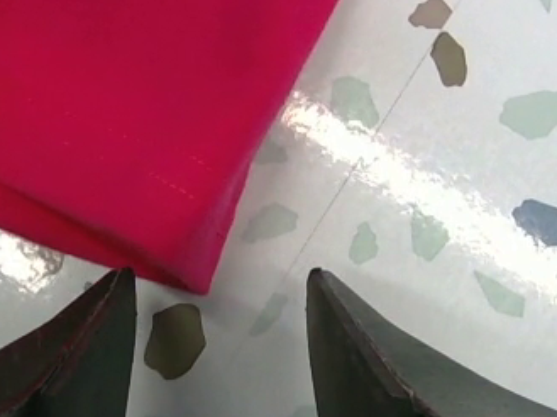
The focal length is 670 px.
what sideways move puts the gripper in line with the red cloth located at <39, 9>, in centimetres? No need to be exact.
Left: 4 centimetres
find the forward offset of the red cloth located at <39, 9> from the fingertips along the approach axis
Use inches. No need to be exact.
2 inches
